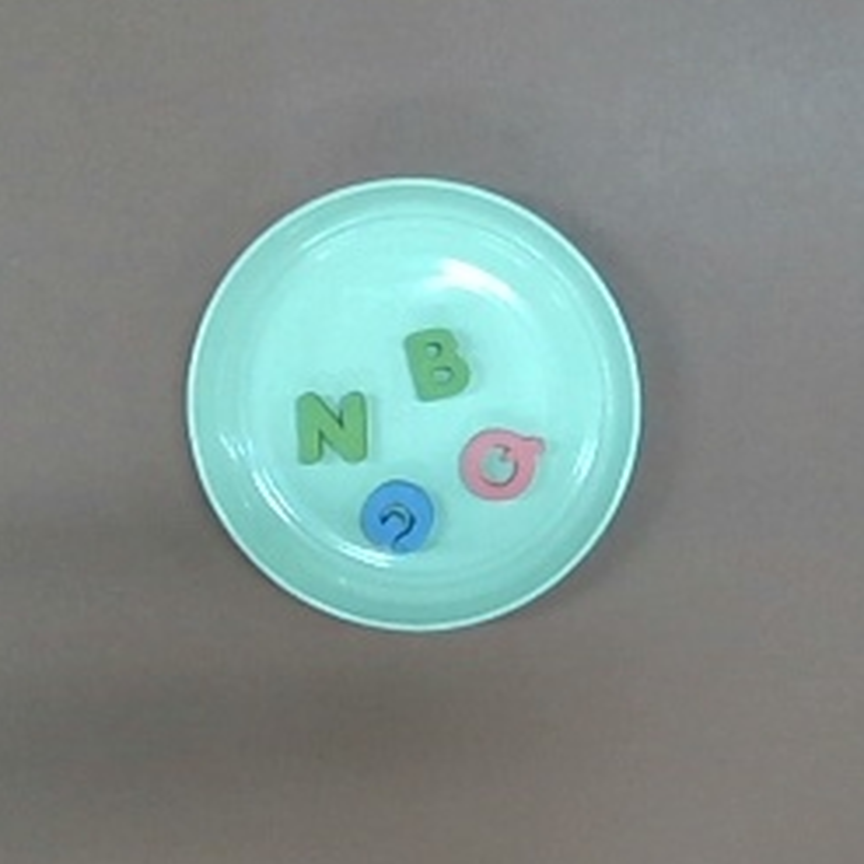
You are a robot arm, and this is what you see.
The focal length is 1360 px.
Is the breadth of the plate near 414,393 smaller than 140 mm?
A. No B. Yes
A
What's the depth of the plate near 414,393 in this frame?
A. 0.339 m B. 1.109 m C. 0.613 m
C
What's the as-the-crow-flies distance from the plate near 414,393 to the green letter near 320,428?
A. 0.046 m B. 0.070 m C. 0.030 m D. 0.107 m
A
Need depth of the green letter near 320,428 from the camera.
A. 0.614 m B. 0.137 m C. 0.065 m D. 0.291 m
A
